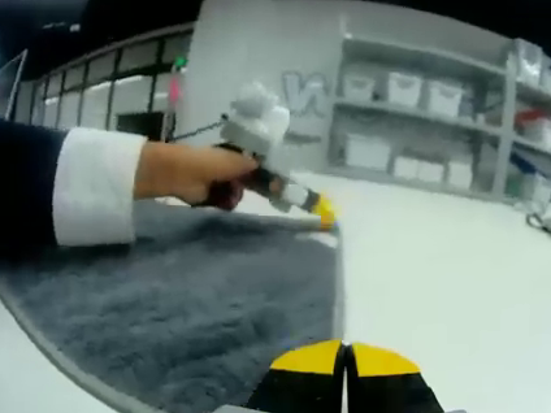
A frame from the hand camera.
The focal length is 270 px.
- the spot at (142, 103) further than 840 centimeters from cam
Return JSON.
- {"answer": false}
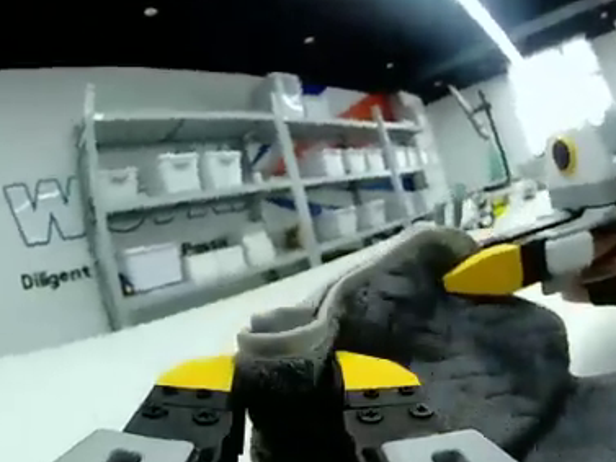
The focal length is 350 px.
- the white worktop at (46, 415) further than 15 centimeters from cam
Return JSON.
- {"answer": true}
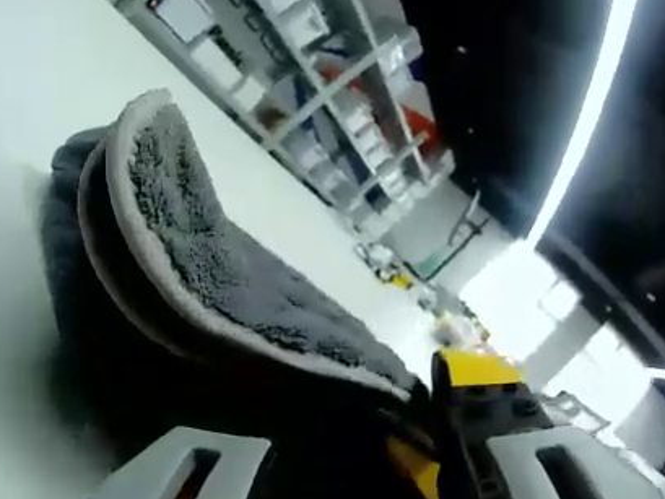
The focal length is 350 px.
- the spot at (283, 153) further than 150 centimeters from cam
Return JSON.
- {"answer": true}
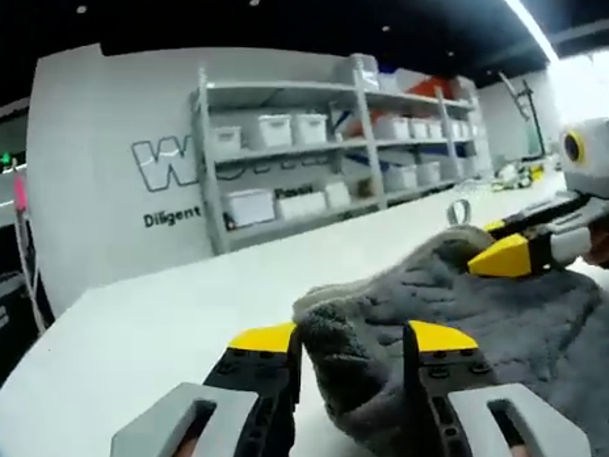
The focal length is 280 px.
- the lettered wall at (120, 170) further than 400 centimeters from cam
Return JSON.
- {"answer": false}
